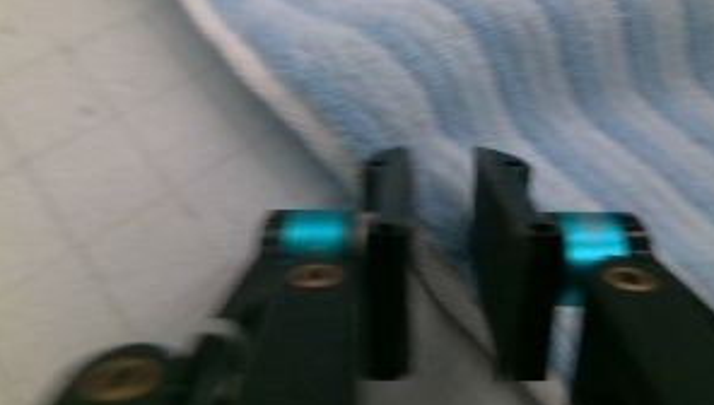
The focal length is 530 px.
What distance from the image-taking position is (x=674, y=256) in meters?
0.103

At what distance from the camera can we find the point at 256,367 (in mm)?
55

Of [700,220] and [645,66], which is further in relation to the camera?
[645,66]

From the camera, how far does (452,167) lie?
0.108m

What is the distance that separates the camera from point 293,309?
0.205 feet

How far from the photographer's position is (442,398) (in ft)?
0.328

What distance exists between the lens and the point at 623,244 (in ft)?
0.248

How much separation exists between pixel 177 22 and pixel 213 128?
0.034m

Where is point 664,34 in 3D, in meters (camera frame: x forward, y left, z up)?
(0.141, -0.088, 0.048)

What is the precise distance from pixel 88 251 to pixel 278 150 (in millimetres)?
41

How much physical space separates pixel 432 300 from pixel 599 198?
4.8 cm

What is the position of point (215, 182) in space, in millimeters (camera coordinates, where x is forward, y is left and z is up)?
(115, 30, 5)

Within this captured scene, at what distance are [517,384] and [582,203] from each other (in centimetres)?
4.0

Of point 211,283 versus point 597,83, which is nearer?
point 211,283

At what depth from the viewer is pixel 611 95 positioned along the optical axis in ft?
0.449

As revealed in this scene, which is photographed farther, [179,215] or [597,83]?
[597,83]

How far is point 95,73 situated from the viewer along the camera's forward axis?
0.124 metres

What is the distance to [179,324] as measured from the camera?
0.101m

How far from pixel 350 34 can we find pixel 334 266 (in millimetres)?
60

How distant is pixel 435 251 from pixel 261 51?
0.054m

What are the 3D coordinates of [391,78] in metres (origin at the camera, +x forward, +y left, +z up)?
(0.107, -0.007, 0.026)
